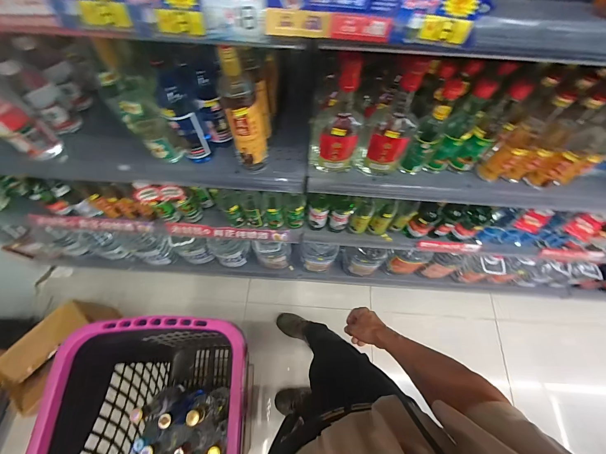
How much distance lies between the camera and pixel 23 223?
1.02 metres

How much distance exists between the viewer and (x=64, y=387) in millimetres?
543

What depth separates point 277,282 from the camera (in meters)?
1.29

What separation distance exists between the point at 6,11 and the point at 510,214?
1058 millimetres

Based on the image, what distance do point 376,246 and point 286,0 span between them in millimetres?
787

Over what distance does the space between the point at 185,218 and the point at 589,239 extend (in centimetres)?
124.8

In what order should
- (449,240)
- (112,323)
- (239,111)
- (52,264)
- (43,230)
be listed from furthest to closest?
1. (52,264)
2. (43,230)
3. (449,240)
4. (112,323)
5. (239,111)

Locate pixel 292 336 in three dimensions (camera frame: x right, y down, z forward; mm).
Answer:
(-47, 491, 1219)

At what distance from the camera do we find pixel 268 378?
121.3cm

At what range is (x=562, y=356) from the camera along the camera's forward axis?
1.37 meters

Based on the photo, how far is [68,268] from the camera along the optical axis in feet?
4.35

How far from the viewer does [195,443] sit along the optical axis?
725 millimetres

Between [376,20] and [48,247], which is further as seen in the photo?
[48,247]

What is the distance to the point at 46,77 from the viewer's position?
22.76 inches

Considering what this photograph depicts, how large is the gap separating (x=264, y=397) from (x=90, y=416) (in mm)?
723

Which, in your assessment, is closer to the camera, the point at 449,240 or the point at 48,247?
the point at 449,240

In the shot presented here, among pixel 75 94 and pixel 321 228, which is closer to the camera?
pixel 75 94

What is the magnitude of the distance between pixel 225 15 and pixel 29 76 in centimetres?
53.1

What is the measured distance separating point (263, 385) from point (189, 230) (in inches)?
30.22

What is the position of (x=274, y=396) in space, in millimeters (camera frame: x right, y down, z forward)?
(-124, 732, 1174)

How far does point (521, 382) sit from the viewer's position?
56.43 inches

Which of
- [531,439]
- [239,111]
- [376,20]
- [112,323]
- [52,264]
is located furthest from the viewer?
[52,264]

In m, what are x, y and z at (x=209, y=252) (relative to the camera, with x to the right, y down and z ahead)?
(-0.376, 0.104, 1.092)
